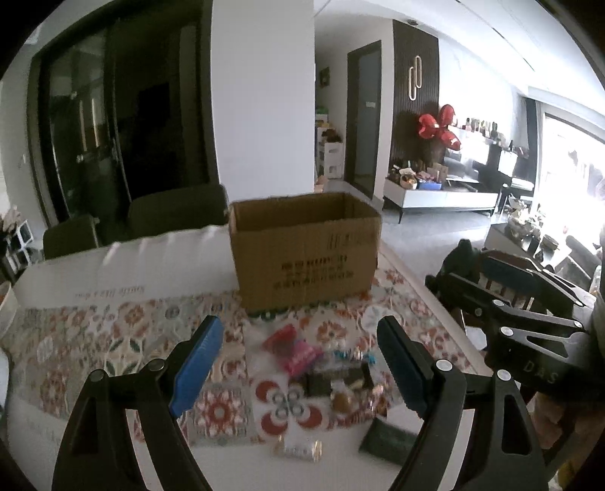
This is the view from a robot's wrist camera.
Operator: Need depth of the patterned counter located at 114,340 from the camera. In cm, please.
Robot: ~30.8 cm.
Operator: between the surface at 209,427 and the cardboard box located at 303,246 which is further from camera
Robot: The cardboard box located at 303,246.
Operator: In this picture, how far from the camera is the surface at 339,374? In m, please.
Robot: ~0.283 m.
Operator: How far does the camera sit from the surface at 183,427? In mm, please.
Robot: ~211 mm.
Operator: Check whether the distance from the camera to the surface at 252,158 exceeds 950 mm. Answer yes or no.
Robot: Yes.
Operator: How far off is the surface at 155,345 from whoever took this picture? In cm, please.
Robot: ~31.6 cm.
